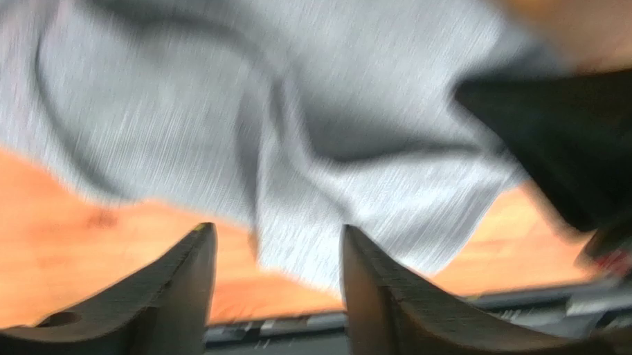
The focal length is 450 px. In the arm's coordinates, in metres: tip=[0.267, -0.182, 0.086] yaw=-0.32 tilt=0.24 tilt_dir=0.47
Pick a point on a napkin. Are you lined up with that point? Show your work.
Napkin: at (248, 102)
Going straight down, the gripper lands at: (256, 129)
Offset right in the image ≈ -0.003 m
Offset up in the image ≈ 0.012 m
Image right, in the arm's axes = (cos(yaw), sin(yaw)) = (cos(-0.32), sin(-0.32)) = (0.949, -0.315)
Image up, in the arm's axes = (-sin(yaw), cos(yaw)) = (0.315, 0.949)
Move = offset right · image right + offset up · image up = -0.003 · (0.949, -0.315) + 0.012 · (0.315, 0.949) = (0.001, 0.012) m
New position = tip + move = (0.267, -0.182) + (0.001, 0.012) = (0.268, -0.170) m
Distance to move = √(0.001² + 0.012²) = 0.012 m
Lined up (within 0.02 m)? 0.012 < 0.02, so yes
